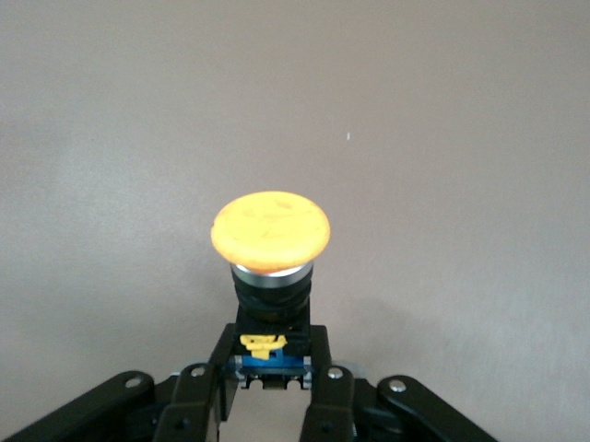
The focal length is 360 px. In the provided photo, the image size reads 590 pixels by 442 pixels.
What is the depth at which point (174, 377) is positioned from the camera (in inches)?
4.88

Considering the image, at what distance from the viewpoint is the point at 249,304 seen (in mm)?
121

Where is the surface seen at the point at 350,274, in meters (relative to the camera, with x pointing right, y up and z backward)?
(0.034, -0.033, -0.233)

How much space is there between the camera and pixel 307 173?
255mm

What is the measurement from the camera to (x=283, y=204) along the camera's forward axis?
4.56 inches

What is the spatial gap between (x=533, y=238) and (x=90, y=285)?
29.9 centimetres

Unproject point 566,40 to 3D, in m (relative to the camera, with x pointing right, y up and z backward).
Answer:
(0.203, 0.140, -0.268)

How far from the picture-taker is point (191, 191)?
0.26 metres

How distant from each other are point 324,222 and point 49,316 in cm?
22.9

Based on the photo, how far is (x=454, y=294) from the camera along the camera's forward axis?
0.23 metres

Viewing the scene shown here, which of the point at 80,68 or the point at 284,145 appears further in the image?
the point at 80,68

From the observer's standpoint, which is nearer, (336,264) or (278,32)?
(336,264)

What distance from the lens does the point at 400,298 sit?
0.23 m

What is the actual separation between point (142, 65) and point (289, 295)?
267 mm

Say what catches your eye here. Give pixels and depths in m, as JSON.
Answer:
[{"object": "button", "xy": [269, 267], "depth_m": 0.102}]

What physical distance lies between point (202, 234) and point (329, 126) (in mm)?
121

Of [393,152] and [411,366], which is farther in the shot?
[393,152]

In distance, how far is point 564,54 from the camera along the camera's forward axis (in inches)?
10.44
